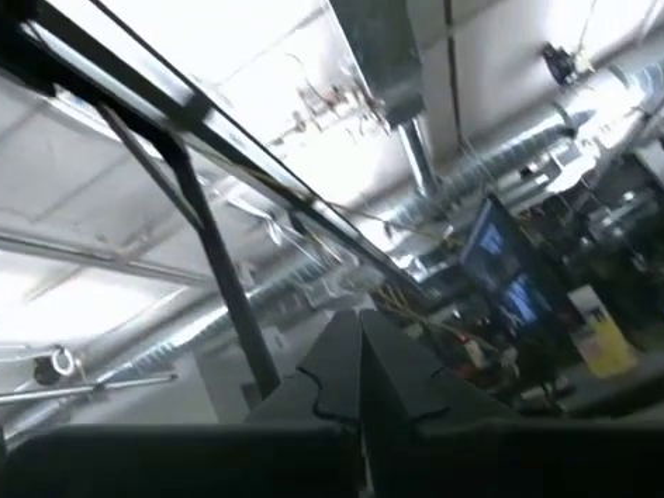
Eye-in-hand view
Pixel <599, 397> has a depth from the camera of 1031 mm.
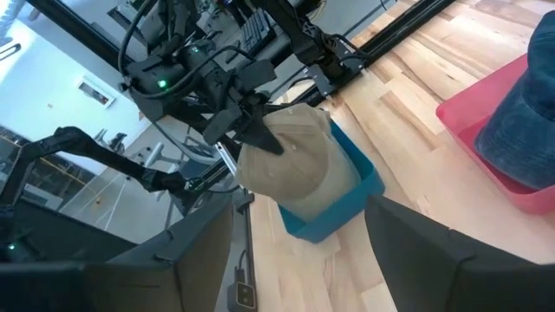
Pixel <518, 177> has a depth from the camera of 333 mm.
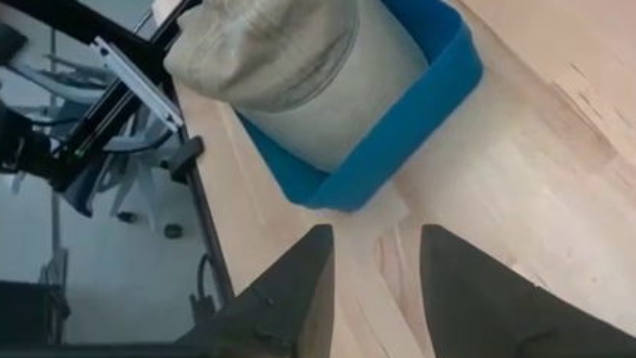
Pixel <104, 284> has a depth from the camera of 2205 mm.
